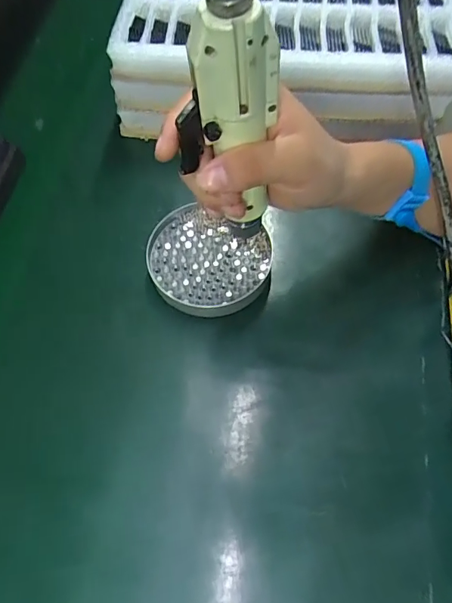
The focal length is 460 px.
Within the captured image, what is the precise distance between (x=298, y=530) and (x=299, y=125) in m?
0.278

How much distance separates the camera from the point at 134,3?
0.460m

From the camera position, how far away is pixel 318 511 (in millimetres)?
338

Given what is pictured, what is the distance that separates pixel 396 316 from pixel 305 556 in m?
0.218

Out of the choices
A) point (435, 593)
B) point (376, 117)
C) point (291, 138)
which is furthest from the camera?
point (376, 117)

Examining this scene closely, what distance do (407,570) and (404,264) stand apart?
0.262 metres

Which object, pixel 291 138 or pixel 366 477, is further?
pixel 366 477

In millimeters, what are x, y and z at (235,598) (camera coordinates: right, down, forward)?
(7, 204, 315)

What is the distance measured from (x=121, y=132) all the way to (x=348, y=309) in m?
0.317

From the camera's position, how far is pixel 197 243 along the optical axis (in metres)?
0.435

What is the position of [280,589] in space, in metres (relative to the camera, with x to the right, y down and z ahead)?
(0.037, 0.199, 0.316)

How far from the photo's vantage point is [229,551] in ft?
1.083

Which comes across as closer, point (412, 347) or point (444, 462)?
point (444, 462)

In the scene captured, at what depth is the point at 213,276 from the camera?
41.8cm

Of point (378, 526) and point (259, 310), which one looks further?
point (259, 310)

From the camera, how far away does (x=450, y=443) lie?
0.354 meters

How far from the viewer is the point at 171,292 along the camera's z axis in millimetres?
410

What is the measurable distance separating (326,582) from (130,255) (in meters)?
0.344

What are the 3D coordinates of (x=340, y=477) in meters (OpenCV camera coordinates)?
(0.086, 0.133, 0.346)

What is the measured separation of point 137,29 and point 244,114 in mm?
318

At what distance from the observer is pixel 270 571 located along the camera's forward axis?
0.321m

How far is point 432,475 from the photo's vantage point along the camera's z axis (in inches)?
13.59

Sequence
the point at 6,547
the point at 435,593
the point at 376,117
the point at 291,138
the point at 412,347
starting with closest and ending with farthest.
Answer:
1. the point at 291,138
2. the point at 435,593
3. the point at 6,547
4. the point at 412,347
5. the point at 376,117
